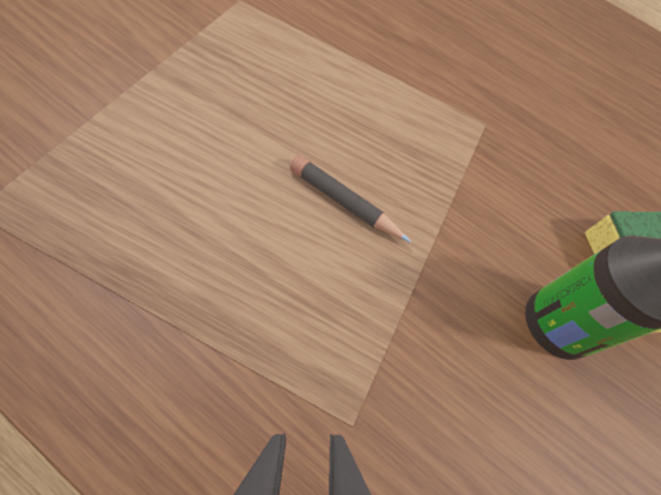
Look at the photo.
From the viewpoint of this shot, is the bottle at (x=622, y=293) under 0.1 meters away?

Nope

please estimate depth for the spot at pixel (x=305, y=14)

Looks like 0.541 meters.

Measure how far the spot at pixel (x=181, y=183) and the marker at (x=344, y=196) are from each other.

Just about 0.150 meters.

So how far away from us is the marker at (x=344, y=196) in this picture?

0.385 meters from the camera.

